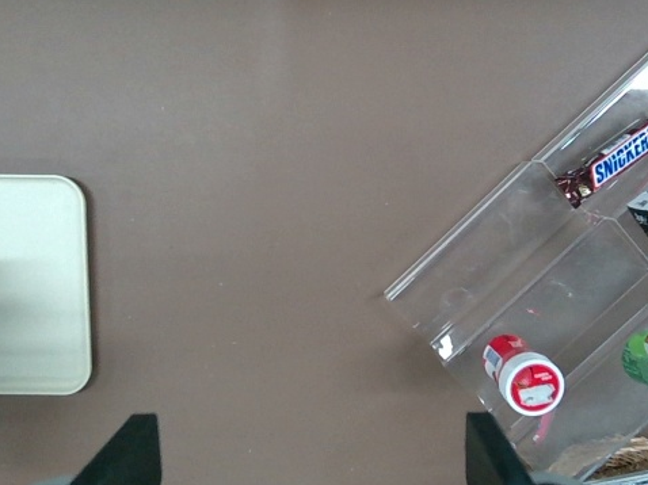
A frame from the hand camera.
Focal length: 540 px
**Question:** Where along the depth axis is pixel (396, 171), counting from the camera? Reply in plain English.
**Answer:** I'd estimate 60.4 centimetres.

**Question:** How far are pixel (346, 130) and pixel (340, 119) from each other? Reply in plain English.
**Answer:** 1.3 centimetres

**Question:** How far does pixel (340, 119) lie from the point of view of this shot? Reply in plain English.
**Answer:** Estimated at 59.9 centimetres.

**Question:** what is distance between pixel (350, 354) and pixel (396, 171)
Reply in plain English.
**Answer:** About 21.7 centimetres, straight-line.

